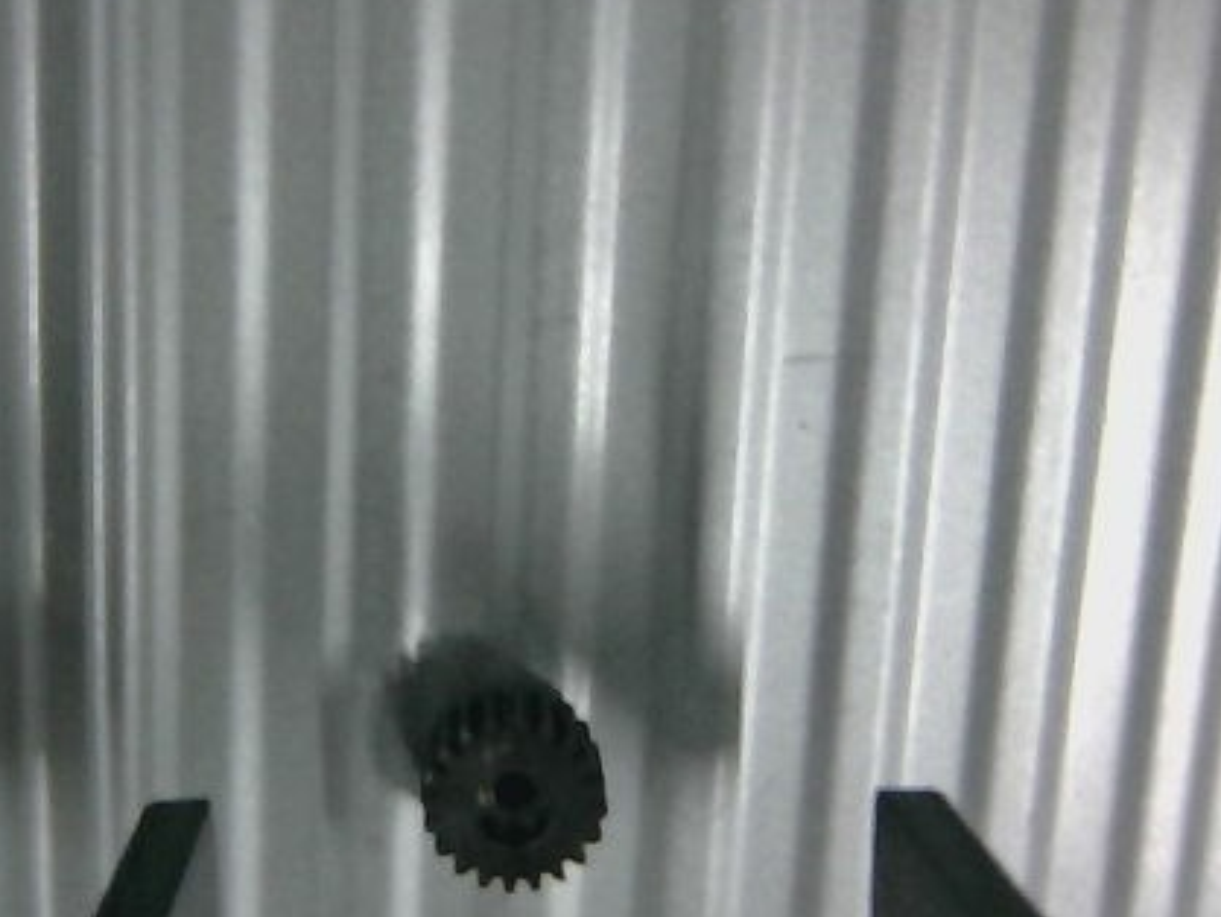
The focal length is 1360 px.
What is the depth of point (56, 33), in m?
0.152
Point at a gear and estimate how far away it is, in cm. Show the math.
Position in the image: (512, 789)
Edges: (487, 690), (538, 885)
Span in pixels = √((538 - 487)² + (885 - 690)²) = 202 px
Physical span ≈ 2.3 cm
Depth = focal length × physical span / span in pixels = 1360 × 2.3 / 202 = 15.5 cm
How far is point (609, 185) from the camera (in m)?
0.157
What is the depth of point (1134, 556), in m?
0.167
